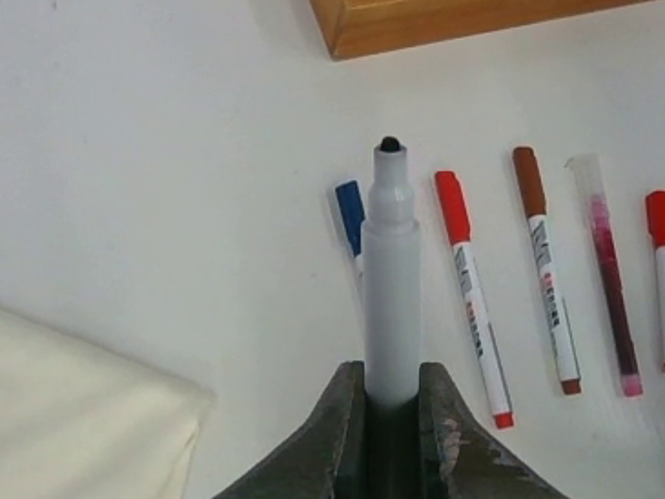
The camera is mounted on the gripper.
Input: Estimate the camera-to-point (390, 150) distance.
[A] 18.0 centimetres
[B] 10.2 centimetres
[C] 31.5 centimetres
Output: B
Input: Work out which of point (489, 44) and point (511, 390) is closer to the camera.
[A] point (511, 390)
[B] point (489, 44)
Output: A
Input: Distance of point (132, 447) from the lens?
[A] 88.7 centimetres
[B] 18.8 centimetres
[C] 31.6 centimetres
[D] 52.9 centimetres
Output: C
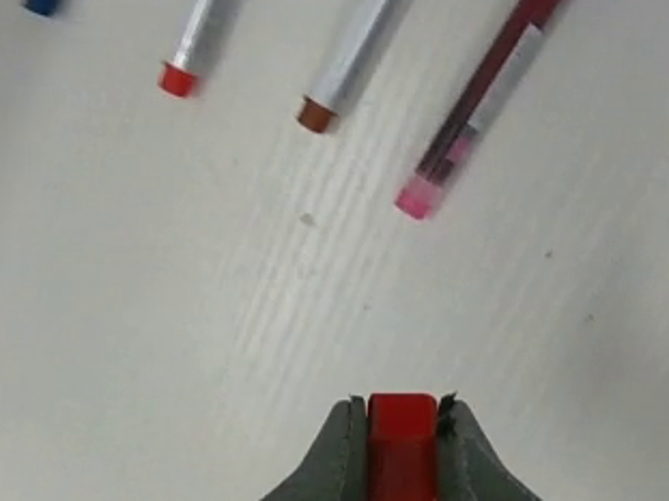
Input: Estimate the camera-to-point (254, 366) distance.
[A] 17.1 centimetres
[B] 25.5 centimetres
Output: B
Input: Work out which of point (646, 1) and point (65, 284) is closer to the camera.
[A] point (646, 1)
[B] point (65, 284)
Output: A
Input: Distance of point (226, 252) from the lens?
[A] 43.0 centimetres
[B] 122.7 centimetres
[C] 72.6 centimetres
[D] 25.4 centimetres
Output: D
